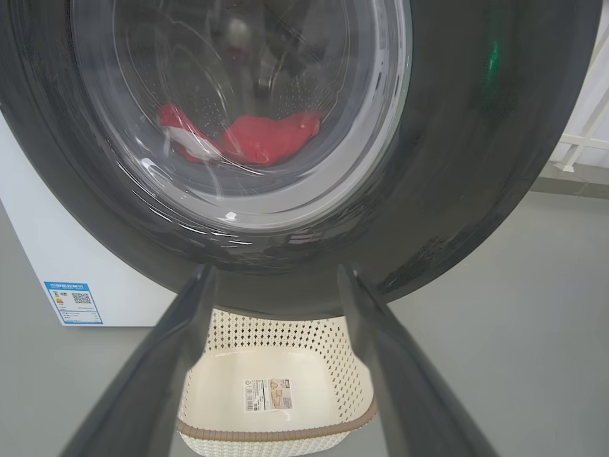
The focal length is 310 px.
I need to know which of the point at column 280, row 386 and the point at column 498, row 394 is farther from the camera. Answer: point at column 498, row 394
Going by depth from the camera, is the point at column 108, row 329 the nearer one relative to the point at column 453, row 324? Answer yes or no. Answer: Yes.
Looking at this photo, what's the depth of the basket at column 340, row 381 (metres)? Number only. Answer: 0.532
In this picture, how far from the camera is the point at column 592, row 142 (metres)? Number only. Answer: 1.442
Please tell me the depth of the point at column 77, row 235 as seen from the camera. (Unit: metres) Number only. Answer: 0.419
